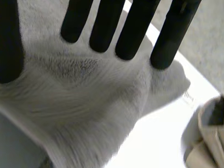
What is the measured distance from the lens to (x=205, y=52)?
0.53 m

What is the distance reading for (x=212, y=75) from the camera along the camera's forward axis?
0.54m

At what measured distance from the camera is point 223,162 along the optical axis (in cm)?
20.4

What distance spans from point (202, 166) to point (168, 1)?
1.416 ft

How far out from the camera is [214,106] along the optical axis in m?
0.33

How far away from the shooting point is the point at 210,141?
21.2 cm

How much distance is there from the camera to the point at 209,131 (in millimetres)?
213

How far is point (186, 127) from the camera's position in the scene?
27.2cm

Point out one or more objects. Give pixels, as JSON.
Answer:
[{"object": "rumpled towel", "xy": [79, 95]}]

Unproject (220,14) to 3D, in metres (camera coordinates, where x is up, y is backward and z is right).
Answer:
(0.155, -0.499, 0.240)

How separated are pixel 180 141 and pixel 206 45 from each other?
35.3 centimetres

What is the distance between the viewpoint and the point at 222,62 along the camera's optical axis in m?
0.53

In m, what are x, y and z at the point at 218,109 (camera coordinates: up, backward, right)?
(-0.036, -0.325, 0.149)

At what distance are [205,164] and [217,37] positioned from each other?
1.256 feet
